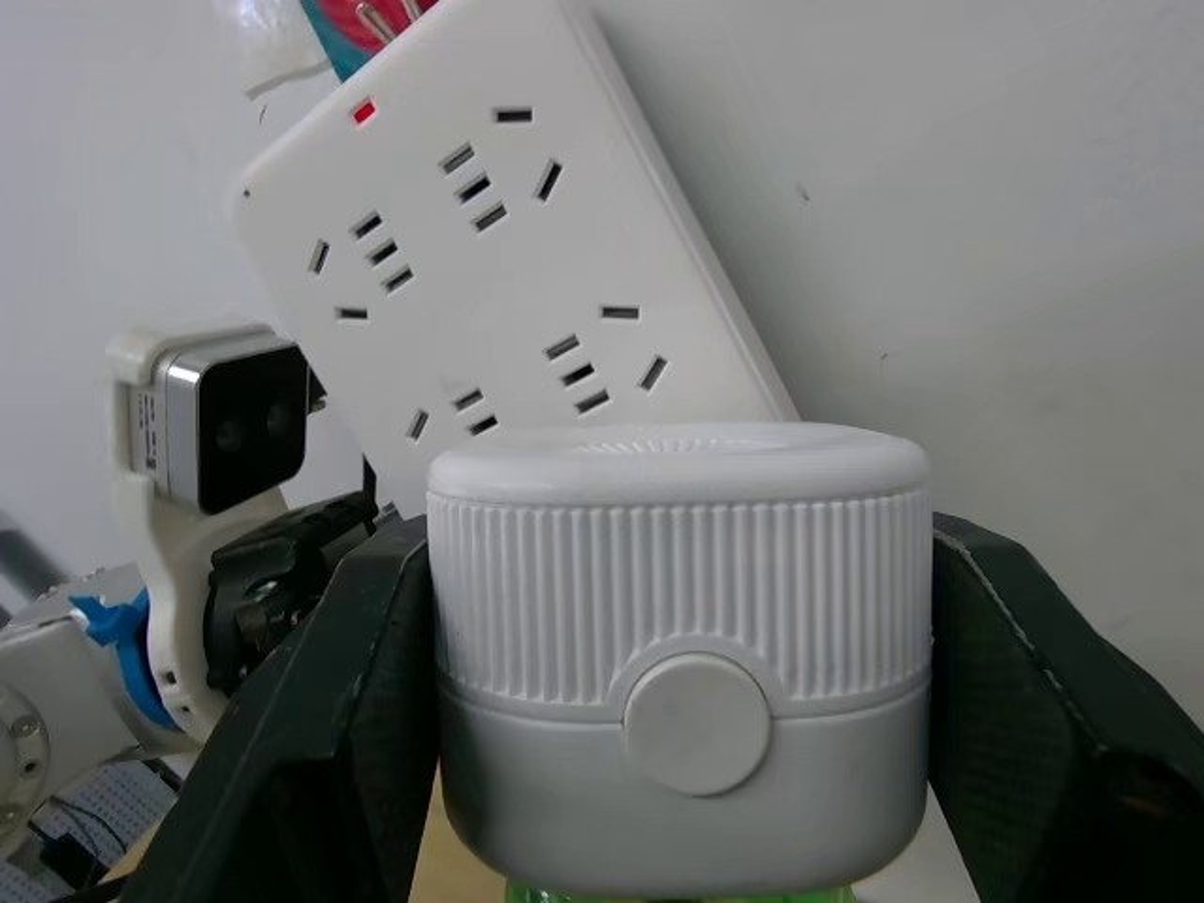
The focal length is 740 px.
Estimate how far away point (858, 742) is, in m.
0.072
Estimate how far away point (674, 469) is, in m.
0.070
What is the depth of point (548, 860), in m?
0.074
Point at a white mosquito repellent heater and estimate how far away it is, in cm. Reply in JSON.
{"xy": [683, 610], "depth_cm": 7.0}
